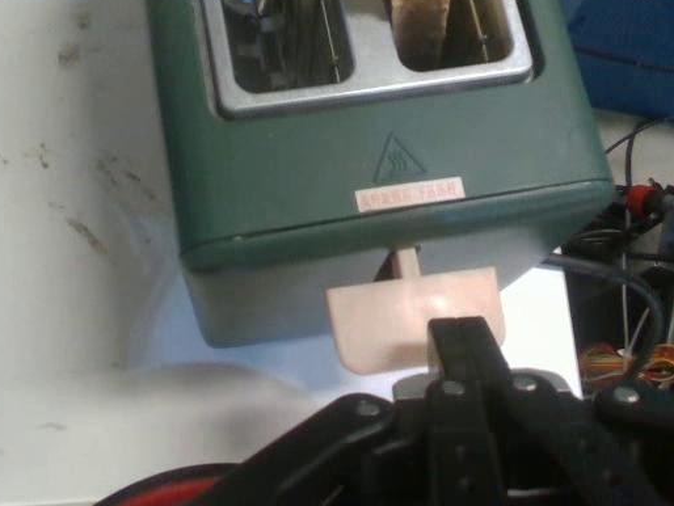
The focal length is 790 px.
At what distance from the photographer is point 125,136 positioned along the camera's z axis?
0.384m

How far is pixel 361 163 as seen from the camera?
0.715 ft

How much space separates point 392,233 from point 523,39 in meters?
0.071

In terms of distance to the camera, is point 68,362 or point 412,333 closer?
point 412,333

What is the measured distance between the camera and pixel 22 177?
37.3cm

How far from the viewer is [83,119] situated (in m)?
0.384

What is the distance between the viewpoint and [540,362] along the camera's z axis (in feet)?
1.229

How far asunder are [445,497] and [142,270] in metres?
0.283

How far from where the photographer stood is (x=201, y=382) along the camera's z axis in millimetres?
356

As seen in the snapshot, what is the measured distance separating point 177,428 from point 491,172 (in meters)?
0.197

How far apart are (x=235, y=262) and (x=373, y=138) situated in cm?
5.2

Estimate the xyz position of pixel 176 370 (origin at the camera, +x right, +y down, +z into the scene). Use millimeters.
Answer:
(-72, 53, 356)

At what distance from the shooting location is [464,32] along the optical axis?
0.849ft

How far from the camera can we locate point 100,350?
1.164 feet

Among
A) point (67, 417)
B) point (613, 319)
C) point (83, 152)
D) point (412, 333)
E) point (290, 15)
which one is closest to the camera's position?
point (412, 333)

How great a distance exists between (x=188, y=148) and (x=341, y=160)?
42 millimetres

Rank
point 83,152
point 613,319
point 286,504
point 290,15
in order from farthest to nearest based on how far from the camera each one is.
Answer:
point 613,319, point 83,152, point 290,15, point 286,504

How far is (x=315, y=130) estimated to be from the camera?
22.0cm

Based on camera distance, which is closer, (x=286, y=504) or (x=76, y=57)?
(x=286, y=504)

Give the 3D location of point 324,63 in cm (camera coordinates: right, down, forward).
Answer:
(-0.4, -6.3, 26.1)

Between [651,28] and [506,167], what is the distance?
0.732m

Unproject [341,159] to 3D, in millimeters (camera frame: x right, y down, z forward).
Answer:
(1, -26, 218)

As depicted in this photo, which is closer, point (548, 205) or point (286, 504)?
point (286, 504)
